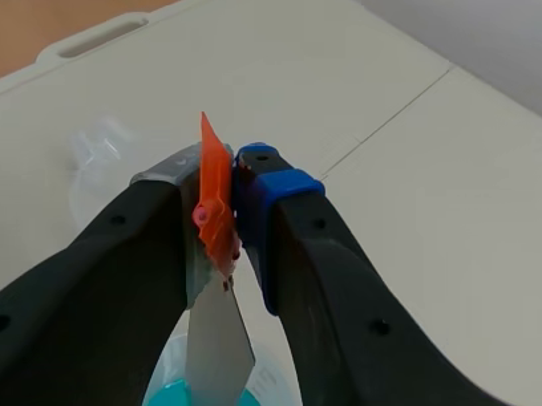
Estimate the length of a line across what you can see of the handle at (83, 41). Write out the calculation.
Physical span: about 12.7 cm
Edges: (36, 61), (145, 16)
Span in pixels = sqrt((145 - 36)^2 + (61 - 16)^2) = 118 px
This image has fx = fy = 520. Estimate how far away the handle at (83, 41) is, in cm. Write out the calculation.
Distance = focal length * physical span / span in pixels = 520 * 12.7 / 118 = 56.0 cm
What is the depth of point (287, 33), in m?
0.572
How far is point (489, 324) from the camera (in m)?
0.381
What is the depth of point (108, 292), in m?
0.080
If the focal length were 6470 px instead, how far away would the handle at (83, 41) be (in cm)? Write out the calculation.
Distance = focal length * physical span / span in pixels = 6470 * 12.7 / 118 = 696.3 cm
